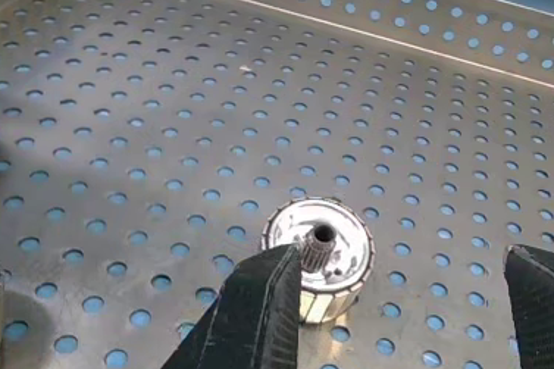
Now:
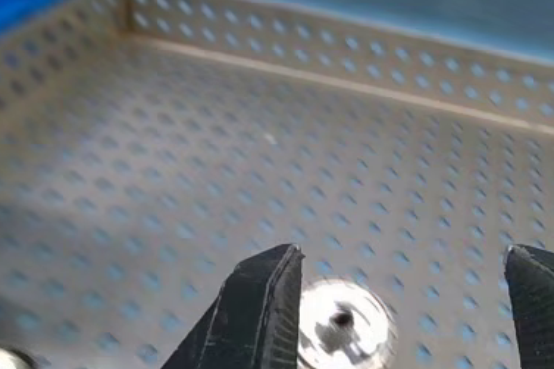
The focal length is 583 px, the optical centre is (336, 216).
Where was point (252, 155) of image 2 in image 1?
[225, 82]
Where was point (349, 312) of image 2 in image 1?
[328, 228]
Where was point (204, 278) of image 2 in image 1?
[176, 199]
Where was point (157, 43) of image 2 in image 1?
out of view
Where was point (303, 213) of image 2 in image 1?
[278, 141]
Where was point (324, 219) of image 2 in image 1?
[299, 148]
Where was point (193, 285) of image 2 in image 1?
[163, 205]
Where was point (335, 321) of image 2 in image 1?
[315, 234]
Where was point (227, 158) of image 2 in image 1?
[199, 83]
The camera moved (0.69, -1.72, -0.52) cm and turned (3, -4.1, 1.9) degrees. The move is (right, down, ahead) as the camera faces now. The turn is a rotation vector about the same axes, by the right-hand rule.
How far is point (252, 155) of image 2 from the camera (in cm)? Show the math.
Same point in image 1: (225, 82)
Lens distortion: small
Without the rotation = (225, 82) rotated by (-3, 4.1, -1.9) degrees = (265, 118)
Disparity in y = 118 − 155 = -37 px
Pixels from centre = 118 − 216 = -98 px
Depth = (focal length × move down − pixels from centre × move ahead) ÷ disparity = (583 × (-1.72) − (-98) × (-0.52)) ÷ (-37) = (-1002.76 − 50.96) ÷ (-37) = -1053.72 ÷ (-37) = 28.5 cm
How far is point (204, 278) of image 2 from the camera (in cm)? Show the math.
Same point in image 1: (176, 199)
Lens distortion: small
Without the rotation = (176, 199) rotated by (-3, 4.1, -1.9) degrees = (220, 234)
Disparity in y = 234 − 278 = -44 px
Pixels from centre = 234 − 216 = 18 px
Depth = (focal length × move down − pixels from centre × move ahead) ÷ disparity = (583 × (-1.72) − 18 × (-0.52)) ÷ (-44) = (-1002.76 − (-9.36)) ÷ (-44) = -993.4 ÷ (-44) = 22.6 cm
